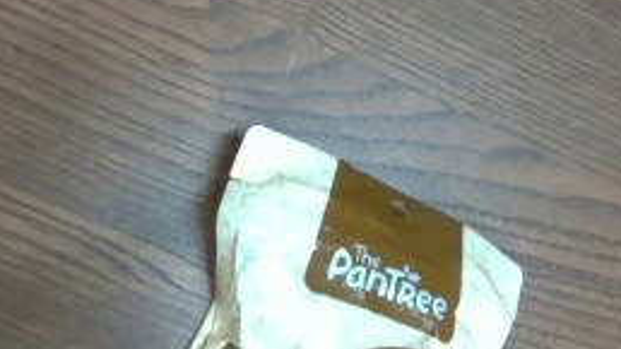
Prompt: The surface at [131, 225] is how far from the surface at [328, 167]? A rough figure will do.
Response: 10 centimetres

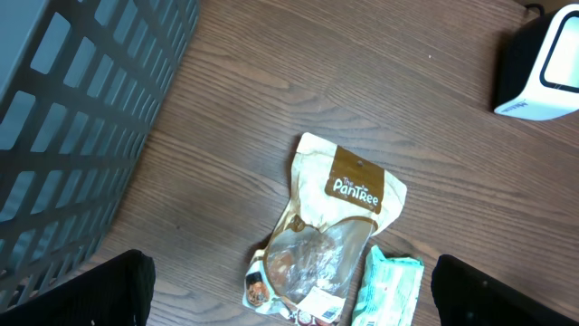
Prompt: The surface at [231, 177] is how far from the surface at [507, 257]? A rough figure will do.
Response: 40 centimetres

